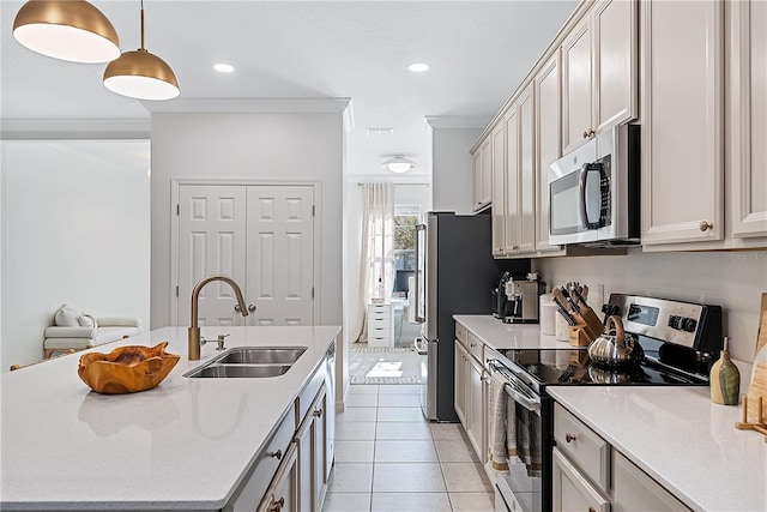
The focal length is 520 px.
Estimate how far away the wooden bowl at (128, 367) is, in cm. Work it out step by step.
Opposite edges: (77, 373), (178, 362)
Real size ≈ 32.1 cm
Size in the image = sqrt((178 - 77)^2 + (373 - 362)^2) = 102 px
Depth = focal length * real size / size in the image = 520 * 32.1 / 102 = 163.6 cm
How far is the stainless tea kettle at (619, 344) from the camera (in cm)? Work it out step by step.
Opposite edges: (587, 348), (642, 349)
Real size ≈ 22.1 cm
Size in the image = sqrt((642 - 587)^2 + (349 - 348)^2) = 55 px
Depth = focal length * real size / size in the image = 520 * 22.1 / 55 = 208.9 cm
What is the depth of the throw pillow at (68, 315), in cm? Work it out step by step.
Opposite edges: (54, 316), (78, 316)
Real size ≈ 31.1 cm
Size in the image = 78 - 54 = 24 px
Depth = focal length * real size / size in the image = 520 * 31.1 / 24 = 673.8 cm
